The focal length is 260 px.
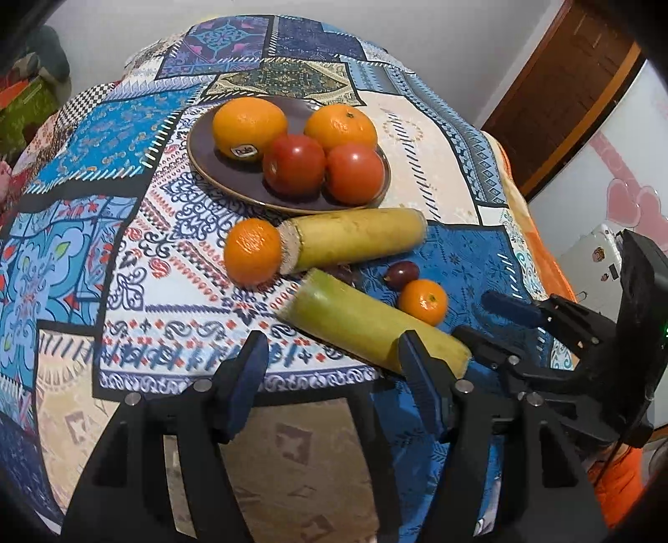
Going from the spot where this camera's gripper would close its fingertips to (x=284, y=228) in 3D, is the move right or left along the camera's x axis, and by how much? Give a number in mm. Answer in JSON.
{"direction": "left", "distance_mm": 30}

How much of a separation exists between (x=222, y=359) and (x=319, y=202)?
0.433 ft

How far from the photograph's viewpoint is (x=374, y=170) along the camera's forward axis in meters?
0.179

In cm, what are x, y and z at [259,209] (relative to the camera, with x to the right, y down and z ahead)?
(-5.6, -4.5, 18.0)

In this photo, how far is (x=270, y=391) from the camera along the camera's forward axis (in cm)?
11.1

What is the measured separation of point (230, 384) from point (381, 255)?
129 millimetres

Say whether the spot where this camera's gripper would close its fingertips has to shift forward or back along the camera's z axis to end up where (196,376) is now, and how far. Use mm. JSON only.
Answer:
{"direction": "back", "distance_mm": 26}

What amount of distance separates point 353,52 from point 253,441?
25.61 inches

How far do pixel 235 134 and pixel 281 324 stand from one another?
0.465 feet

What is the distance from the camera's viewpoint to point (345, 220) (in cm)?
15.8

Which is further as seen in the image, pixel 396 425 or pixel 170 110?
pixel 170 110

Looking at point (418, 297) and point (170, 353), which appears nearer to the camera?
point (170, 353)

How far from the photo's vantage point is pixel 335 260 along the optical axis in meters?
0.157

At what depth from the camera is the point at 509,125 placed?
144.6 cm

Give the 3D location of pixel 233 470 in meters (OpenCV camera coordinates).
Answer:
(-0.045, 0.088, 0.080)

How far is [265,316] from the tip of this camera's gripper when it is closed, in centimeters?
3.9

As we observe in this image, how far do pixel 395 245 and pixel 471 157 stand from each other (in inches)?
9.03

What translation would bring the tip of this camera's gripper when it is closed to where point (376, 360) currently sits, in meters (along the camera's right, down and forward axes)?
(0.023, 0.014, 0.002)

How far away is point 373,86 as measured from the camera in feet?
1.241

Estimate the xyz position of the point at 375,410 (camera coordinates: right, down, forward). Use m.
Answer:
(0.022, 0.076, 0.123)

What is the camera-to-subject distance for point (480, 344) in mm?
137

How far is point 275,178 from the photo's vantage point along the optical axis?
169 mm

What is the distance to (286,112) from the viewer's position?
24.9 centimetres

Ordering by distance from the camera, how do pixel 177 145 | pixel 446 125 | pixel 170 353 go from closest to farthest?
pixel 170 353, pixel 177 145, pixel 446 125

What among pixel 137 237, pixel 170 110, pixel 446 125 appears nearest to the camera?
pixel 137 237

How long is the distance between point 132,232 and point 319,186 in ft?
0.465

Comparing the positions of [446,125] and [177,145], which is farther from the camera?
[446,125]
